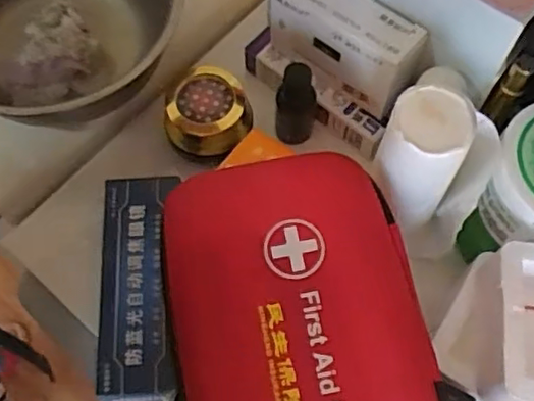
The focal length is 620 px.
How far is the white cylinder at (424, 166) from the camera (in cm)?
40.4
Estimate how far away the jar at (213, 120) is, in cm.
47.3
